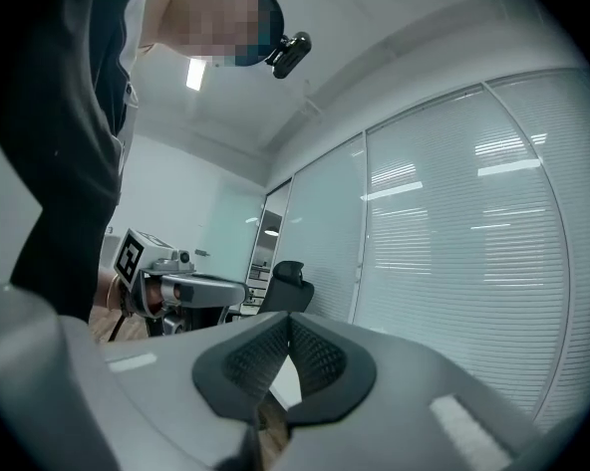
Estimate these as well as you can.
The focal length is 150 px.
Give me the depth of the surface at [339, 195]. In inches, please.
~48.7 inches
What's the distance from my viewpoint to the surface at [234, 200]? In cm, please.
~247.4 centimeters
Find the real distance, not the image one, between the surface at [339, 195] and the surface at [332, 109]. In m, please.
~1.546 meters
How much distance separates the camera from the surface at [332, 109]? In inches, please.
~69.1 inches
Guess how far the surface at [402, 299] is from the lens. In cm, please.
~64.4 centimeters
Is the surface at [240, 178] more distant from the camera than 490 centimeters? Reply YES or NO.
NO
